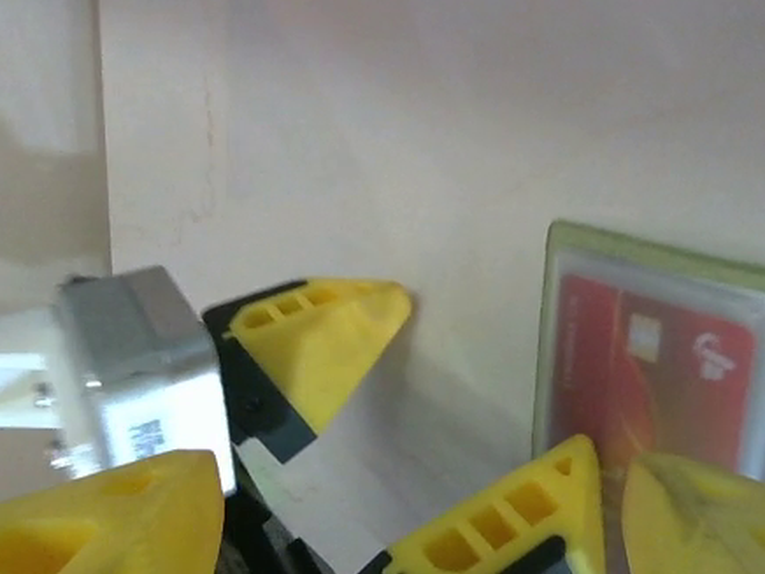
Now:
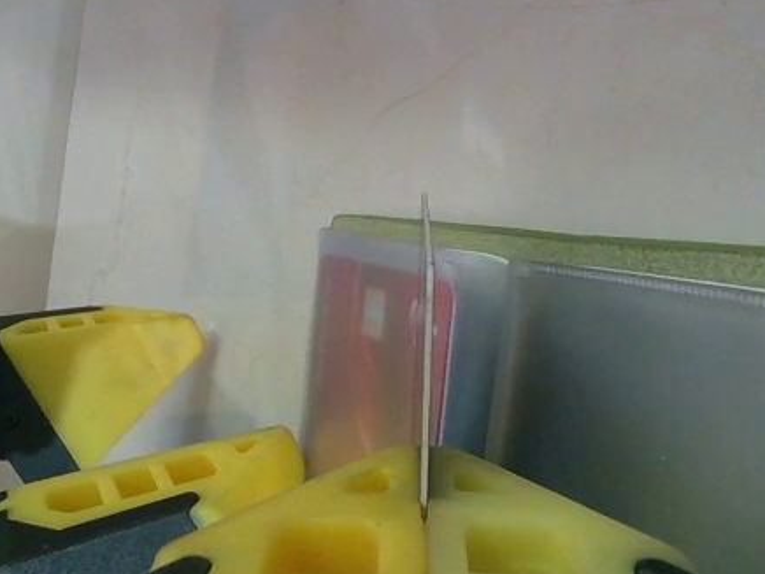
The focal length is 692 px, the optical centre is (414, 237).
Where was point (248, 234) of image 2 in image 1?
[417, 213]
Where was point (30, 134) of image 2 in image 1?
[55, 57]
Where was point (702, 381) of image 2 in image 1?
out of view
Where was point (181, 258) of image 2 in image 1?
[317, 220]
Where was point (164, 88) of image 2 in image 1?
[252, 35]
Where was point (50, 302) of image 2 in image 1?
[112, 229]
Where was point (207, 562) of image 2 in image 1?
on the gripper
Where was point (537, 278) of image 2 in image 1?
out of view
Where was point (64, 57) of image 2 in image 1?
out of view
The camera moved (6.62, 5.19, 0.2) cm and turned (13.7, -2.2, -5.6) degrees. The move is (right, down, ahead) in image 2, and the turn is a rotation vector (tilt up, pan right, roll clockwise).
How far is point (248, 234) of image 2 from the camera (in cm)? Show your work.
In image 1: (417, 213)
Lens distortion: small
Without the rotation = (417, 213) rotated by (-13.7, 2.2, 5.6) degrees = (438, 382)
Parallax in x = 438 - 248 = 190 px
Pixels from centre = 438 - 414 = 24 px
Depth = (focal length * move right - pixels from centre * move ahead) / parallax = (692 * 6.62 - 24 * 0.2) / 190 = (4581.04 - 4.8) / 190 = 4576.24 / 190 = 24.1 cm
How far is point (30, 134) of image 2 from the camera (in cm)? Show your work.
In image 1: (55, 57)
Lens distortion: small
Without the rotation = (55, 57) rotated by (-13.7, 2.2, 5.6) degrees = (111, 197)
Parallax in x = 111 - 30 = 81 px
Pixels from centre = 111 - 414 = -303 px
Depth = (focal length * move right - pixels from centre * move ahead) / parallax = (692 * 6.62 - (-303) * 0.2) / 81 = (4581.04 - (-60.6)) / 81 = 4641.64 / 81 = 57.3 cm
